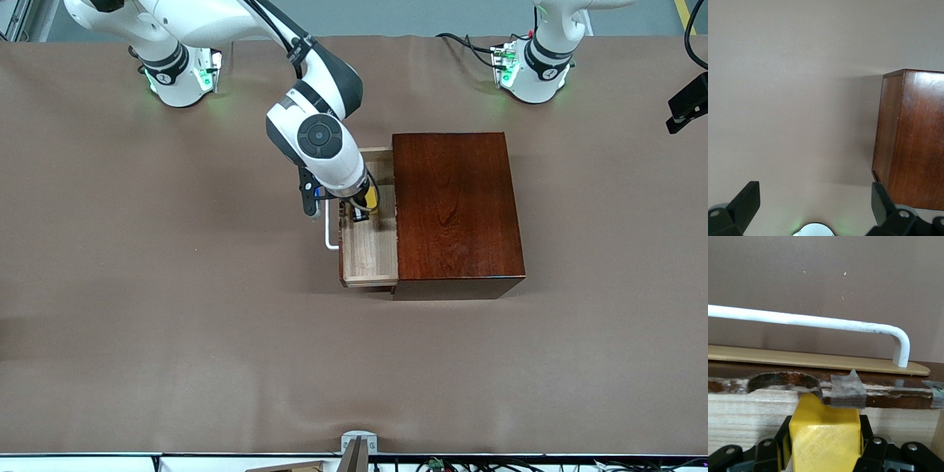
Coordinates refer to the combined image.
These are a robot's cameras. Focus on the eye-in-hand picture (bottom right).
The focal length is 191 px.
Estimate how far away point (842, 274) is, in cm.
25.7
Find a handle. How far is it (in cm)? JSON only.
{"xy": [798, 320], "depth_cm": 12.4}
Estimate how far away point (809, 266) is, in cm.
25.0
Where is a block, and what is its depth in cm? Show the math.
Location: (824, 438)
Endpoints: (789, 432), (861, 432)
Span in pixels = 861 - 789 = 72 px
True span ≈ 4.7 cm
Depth = focal length · true span / span in pixels = 191 · 4.7 / 72 = 12.5 cm
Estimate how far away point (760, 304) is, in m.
0.26
